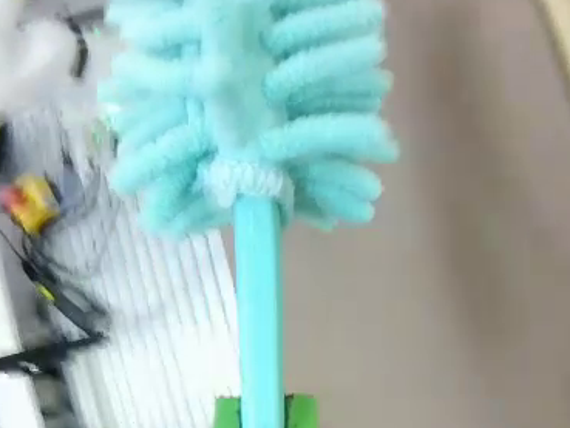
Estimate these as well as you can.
### Guess how far point column 419, row 42 is from the lens.
61.3 centimetres.

### Is point column 82, row 312 further away from the camera than point column 403, row 370? (yes/no)
Yes.

### distance from camera to point column 252, row 271?
11.9 centimetres.

### what depth is point column 10, row 161 at
106.4 centimetres.

### How much distance lies between point column 403, row 370 and point column 25, row 133, point to point?
87.0 centimetres.

### what is distance of point column 25, row 133 to the camera
105.3 centimetres.

### From where this photo was taken, how far away is point column 28, row 153?
104.7 centimetres.

